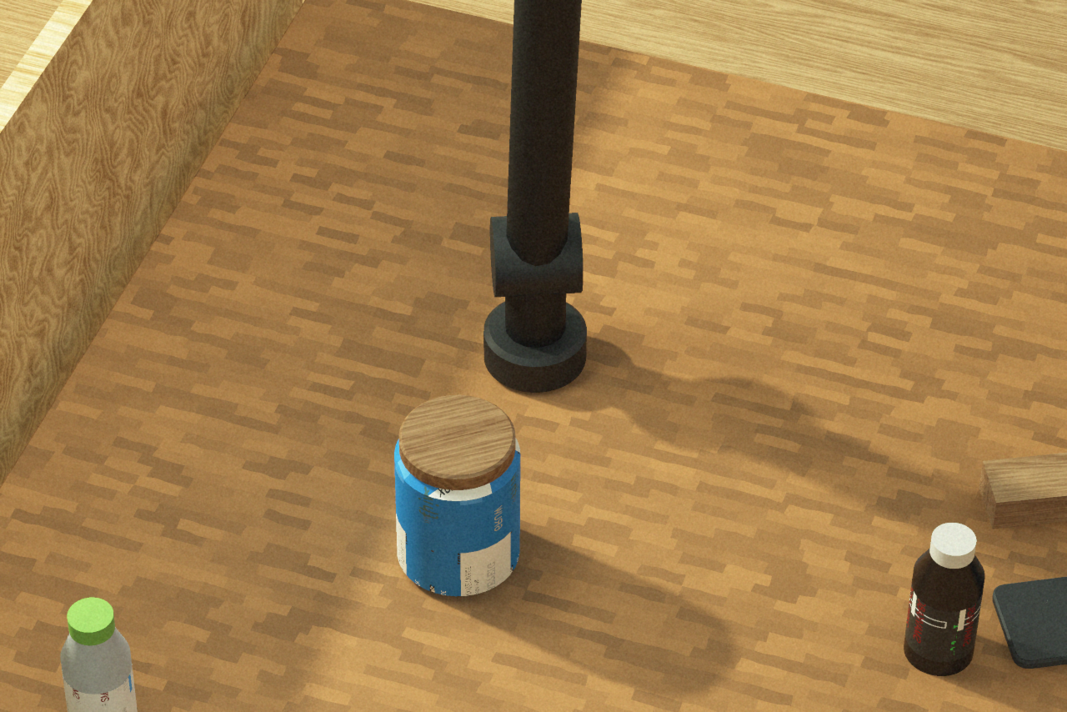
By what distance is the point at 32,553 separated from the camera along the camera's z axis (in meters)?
2.45

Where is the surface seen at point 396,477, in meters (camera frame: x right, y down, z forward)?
(-0.094, 0.083, 2.374)

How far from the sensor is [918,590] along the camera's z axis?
2329 millimetres

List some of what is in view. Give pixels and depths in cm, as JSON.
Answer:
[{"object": "bottle", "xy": [96, 661], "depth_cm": 224.1}]

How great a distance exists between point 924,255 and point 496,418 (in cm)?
46.2

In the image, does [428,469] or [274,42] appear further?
[274,42]

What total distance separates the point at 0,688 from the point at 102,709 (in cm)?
12.2

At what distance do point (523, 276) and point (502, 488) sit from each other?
0.654ft

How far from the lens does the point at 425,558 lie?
239.3 centimetres

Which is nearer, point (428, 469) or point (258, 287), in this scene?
point (428, 469)

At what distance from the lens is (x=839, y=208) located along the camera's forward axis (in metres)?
2.71

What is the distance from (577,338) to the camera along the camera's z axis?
2554 mm

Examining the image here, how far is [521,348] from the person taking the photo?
2546 mm

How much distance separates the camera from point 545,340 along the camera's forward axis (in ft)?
8.35

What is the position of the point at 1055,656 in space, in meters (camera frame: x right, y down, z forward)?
(0.360, 0.207, 2.375)

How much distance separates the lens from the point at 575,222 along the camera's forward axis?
2494 millimetres

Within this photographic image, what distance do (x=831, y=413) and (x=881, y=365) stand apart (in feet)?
0.21

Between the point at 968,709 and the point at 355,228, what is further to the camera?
the point at 355,228
